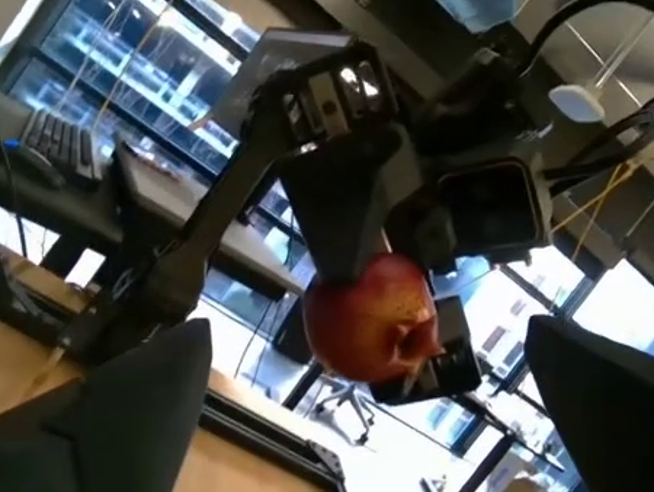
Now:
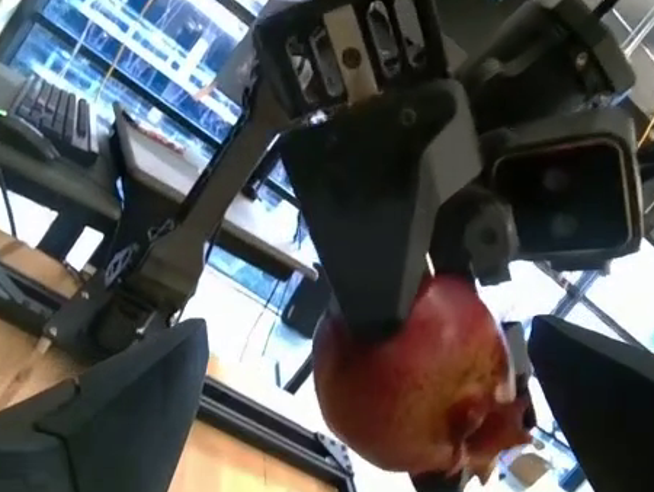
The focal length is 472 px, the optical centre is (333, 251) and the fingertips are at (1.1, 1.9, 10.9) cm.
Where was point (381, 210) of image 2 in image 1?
[347, 210]
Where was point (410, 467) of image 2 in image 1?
[365, 374]
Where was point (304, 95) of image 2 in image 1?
[295, 135]
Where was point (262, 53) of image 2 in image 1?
[263, 100]
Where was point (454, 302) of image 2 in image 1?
[393, 267]
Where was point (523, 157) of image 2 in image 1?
[459, 176]
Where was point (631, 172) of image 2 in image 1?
[532, 185]
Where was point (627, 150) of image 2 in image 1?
[528, 169]
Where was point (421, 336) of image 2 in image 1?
[370, 287]
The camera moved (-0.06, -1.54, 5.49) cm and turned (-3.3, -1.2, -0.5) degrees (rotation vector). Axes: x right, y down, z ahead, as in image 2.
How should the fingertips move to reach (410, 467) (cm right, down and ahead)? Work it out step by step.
Match in image 1: (365, 374)
Lens distortion: small
With the camera's turn undone = (365, 374) rotated by (3.3, 1.2, 0.5) degrees = (374, 346)
Shift in y = 346 - 467 = -121 px
Pixels from centre = 346 - 251 = 95 px
Depth = (focal length * move down - pixels from centre * move ahead) / shift = (472 * (-1.54) - 95 * 5.49) / (-121) = (-726.88 - 521.55) / (-121) = -1248.43 / (-121) = 10.3 cm
Right of the camera = (x - centre x) * depth / focal length = (410 - 333) * 10.3 / 472 = 1.7 cm
Down from the camera = (y - centre y) * depth / focal length = (467 - 251) * 10.3 / 472 = 4.7 cm
From the fingertips = (right, down, depth) - fingertips = (1.7, 4.7, 10.3) - (1.1, 1.9, 10.9) = (0.6, 2.8, -0.6) cm
If I closed now, would that point be between the fingertips? no
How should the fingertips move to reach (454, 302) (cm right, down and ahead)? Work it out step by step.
Match in image 1: (393, 267)
Lens distortion: small
With the camera's turn undone = (393, 267) rotated by (3.3, 1.2, 0.5) degrees = (403, 240)
Shift in y = 240 - 302 = -62 px
Pixels from centre = 240 - 251 = -11 px
Depth = (focal length * move down - pixels from centre * move ahead) / shift = (472 * (-1.54) - (-11) * 5.49) / (-62) = (-726.88 - (-60.39)) / (-62) = -666.49 / (-62) = 10.7 cm
Right of the camera = (x - centre x) * depth / focal length = (454 - 333) * 10.7 / 472 = 2.7 cm
Down from the camera = (y - centre y) * depth / focal length = (302 - 251) * 10.7 / 472 = 1.2 cm
From the fingertips = (right, down, depth) - fingertips = (2.7, 1.2, 10.7) - (1.1, 1.9, 10.9) = (1.6, -0.7, -0.2) cm
If I closed now, would that point be between the fingertips? yes
